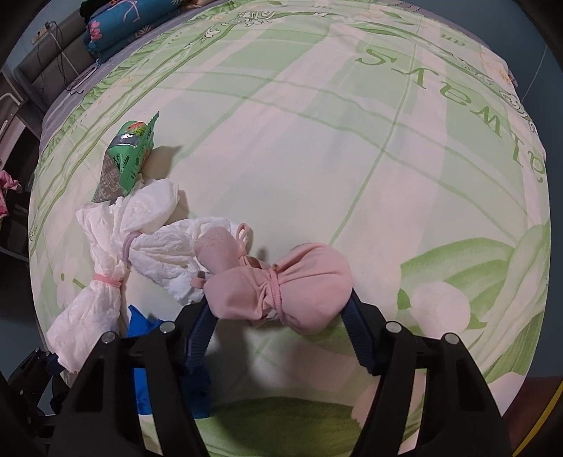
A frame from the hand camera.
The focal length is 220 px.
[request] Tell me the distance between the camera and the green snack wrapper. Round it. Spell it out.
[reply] thirteen centimetres
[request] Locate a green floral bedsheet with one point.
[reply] <352, 140>
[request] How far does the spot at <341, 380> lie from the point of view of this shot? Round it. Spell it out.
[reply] ten centimetres
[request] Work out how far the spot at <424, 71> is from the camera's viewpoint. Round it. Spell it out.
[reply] eighteen centimetres
